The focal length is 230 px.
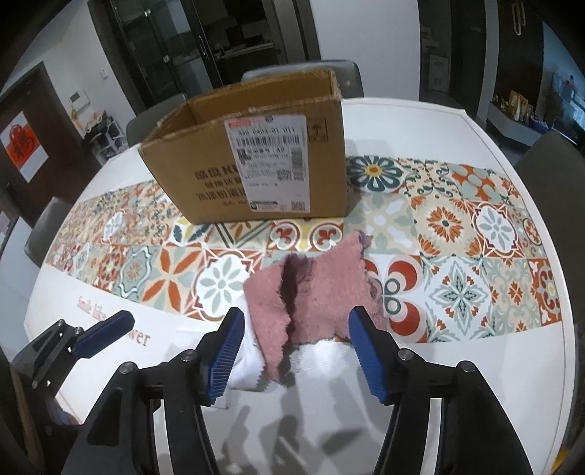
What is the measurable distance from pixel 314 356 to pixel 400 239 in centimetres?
15.9

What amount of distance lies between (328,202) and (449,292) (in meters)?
0.168

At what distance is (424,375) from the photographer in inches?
2.47

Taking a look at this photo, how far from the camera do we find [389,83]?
970 mm

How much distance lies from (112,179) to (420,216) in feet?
2.861

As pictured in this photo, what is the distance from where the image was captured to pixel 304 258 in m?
0.217

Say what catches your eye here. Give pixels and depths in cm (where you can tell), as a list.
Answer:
- round white table (518,380)
- open cardboard box (255,164): 21.2 cm
- tiled patterned runner (475,238): 21.9 cm
- pink cloth (311,292): 21.5 cm

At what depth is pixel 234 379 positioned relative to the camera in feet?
0.604

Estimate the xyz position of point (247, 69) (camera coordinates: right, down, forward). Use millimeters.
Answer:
(-700, -2648, 2435)

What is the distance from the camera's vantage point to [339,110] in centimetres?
15.6

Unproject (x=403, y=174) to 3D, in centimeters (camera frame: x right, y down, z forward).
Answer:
(16.2, -11.6, 29.7)

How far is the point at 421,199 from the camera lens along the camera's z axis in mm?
267

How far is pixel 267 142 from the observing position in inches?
7.41

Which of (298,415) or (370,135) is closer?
(298,415)

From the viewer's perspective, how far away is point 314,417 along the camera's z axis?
16.1 centimetres

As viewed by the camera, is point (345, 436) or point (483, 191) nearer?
point (345, 436)

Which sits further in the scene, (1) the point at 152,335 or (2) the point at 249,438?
(1) the point at 152,335

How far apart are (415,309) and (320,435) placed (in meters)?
0.151
